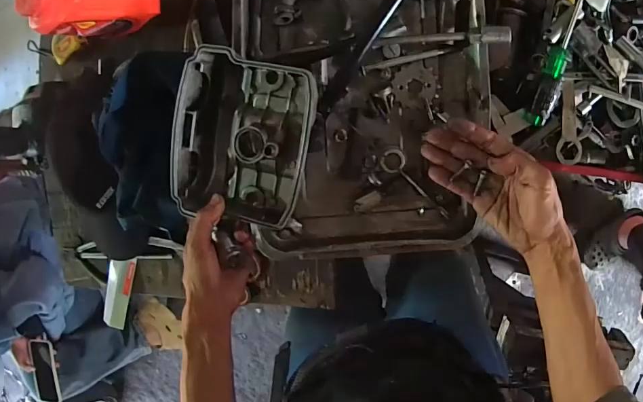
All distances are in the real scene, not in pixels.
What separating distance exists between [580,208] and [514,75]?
792 millimetres

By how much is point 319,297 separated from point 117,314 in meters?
0.345

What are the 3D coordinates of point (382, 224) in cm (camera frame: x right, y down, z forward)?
(8.0, 3.0, 54.3)

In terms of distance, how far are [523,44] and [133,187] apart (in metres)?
0.524

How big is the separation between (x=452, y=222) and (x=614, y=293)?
1095 mm

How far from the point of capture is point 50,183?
61.1 centimetres

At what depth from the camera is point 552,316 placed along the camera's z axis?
35.2 cm

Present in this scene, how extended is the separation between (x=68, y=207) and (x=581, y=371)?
75.9 cm

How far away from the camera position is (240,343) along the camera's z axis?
1.504 metres

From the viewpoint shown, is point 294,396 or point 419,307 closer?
point 294,396

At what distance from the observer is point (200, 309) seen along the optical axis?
15.94 inches

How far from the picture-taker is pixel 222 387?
1.290 ft

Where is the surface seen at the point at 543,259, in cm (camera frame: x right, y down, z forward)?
(21.5, 5.6, 36.4)

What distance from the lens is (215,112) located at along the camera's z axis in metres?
0.447

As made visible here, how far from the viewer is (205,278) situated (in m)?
0.407

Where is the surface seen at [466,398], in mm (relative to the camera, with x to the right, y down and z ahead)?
(146, 207, 382)

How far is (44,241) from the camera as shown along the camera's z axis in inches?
33.65

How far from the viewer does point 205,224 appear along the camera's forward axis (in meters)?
0.413

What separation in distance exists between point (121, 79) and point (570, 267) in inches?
20.45
